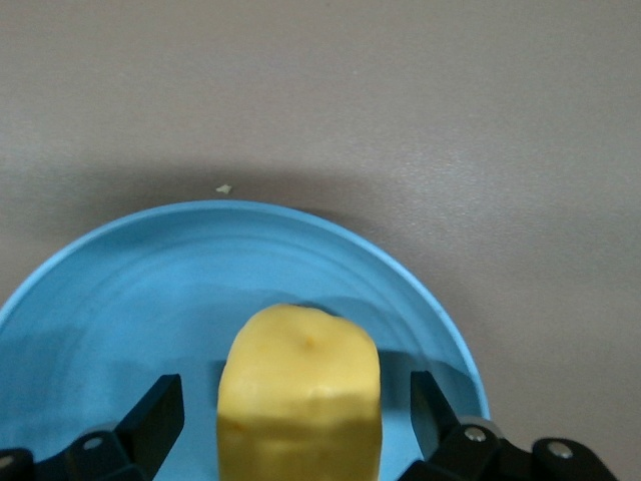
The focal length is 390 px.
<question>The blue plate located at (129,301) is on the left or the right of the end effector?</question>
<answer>left</answer>
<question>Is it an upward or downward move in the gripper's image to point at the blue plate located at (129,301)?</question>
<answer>up</answer>
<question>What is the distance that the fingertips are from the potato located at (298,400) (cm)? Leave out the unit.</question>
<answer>3.4</answer>
